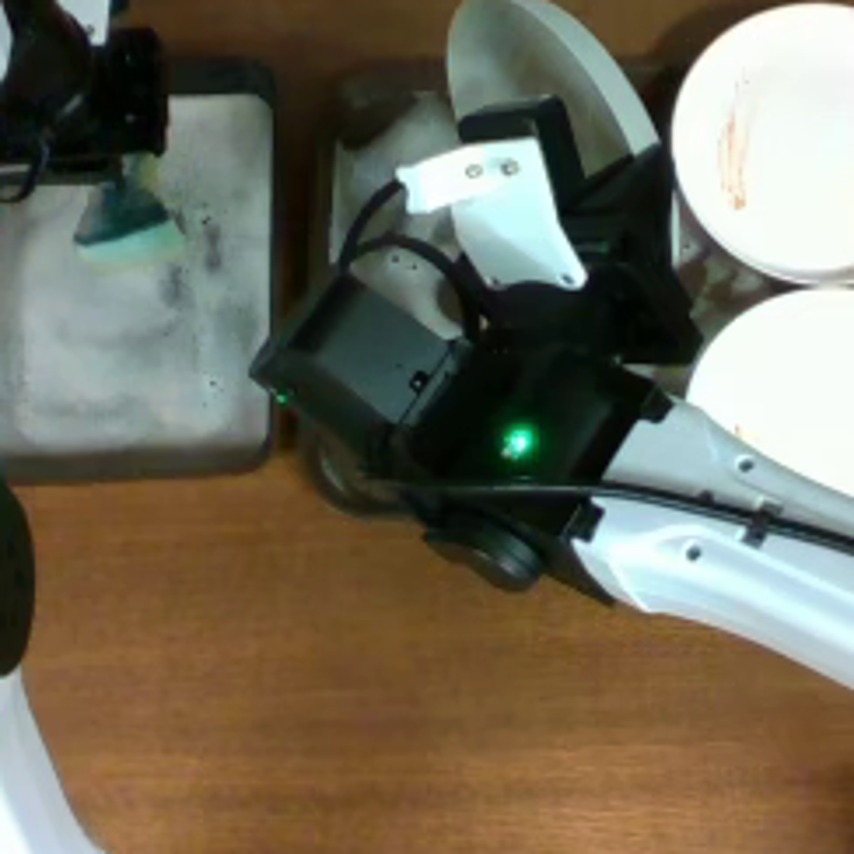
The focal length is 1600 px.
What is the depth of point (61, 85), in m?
0.714
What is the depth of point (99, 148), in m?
0.759
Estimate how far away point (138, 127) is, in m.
0.761
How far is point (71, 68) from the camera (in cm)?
71.6
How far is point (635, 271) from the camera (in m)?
0.638
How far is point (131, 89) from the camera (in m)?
0.767
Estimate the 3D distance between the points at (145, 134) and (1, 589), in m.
0.284
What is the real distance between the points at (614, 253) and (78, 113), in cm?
27.1
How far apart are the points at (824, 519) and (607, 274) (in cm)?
18.1
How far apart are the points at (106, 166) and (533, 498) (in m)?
0.345
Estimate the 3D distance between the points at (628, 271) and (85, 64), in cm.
27.6
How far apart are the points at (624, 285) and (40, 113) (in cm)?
28.1
